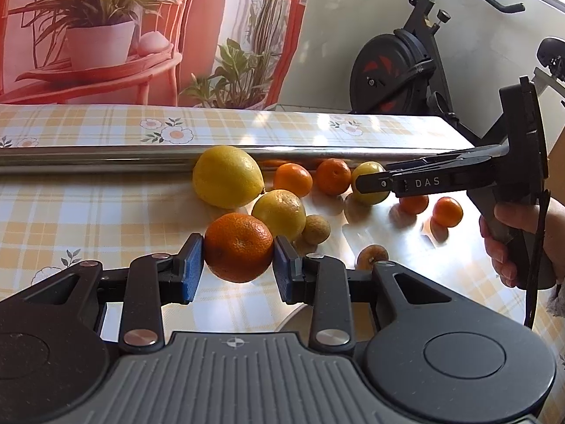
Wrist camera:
**If the arm swaps the places of the large lemon located at x=227, y=177 and the small brown fruit located at x=315, y=229, which way does the large lemon located at x=227, y=177 travel in the image, right or left?**
Right.

**If the large lemon located at x=227, y=177 and the small brown fruit located at x=315, y=229 traded places, would the small brown fruit located at x=315, y=229 end up to the right or left of the large lemon located at x=227, y=177?**
Left.

